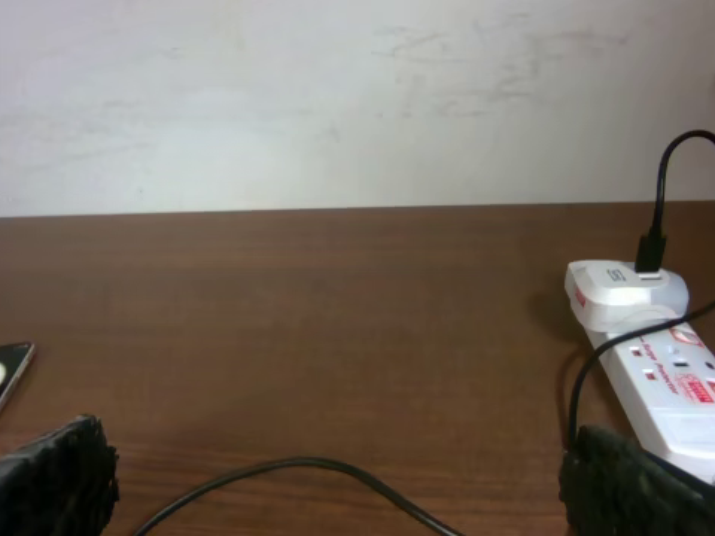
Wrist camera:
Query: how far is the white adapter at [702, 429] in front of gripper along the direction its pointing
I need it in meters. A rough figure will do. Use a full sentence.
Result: Ignoring sideways offset, the white adapter at [702, 429] is ahead of the fingertips along the approach axis by 0.13 meters.
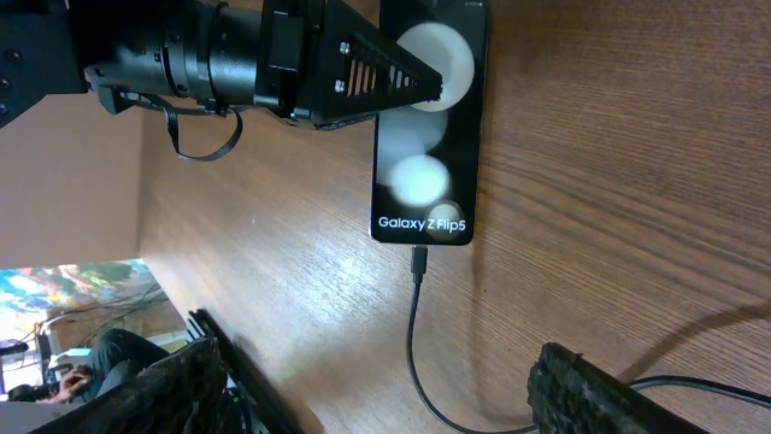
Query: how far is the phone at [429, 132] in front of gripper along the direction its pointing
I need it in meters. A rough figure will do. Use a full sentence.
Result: Ignoring sideways offset, the phone at [429, 132] is ahead of the fingertips along the approach axis by 0.19 meters.
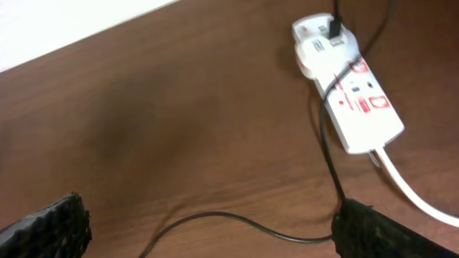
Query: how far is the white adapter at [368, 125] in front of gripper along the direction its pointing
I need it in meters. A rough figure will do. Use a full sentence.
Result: Ignoring sideways offset, the white adapter at [368, 125] is ahead of the fingertips along the approach axis by 0.20 meters.
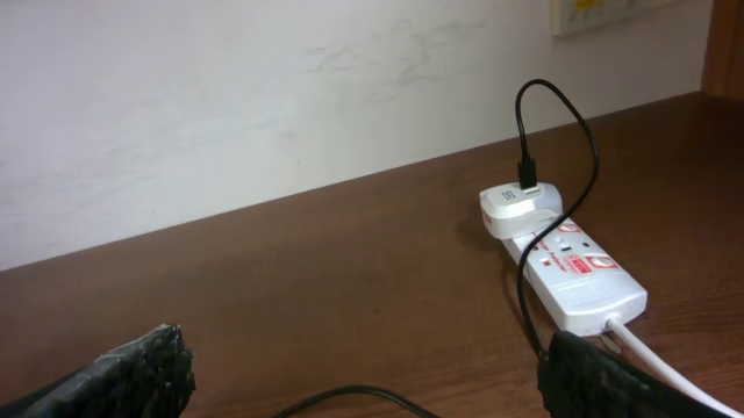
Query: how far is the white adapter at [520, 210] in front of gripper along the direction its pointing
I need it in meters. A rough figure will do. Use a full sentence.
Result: Ignoring sideways offset, the white adapter at [520, 210] is ahead of the fingertips along the approach axis by 0.24 meters.
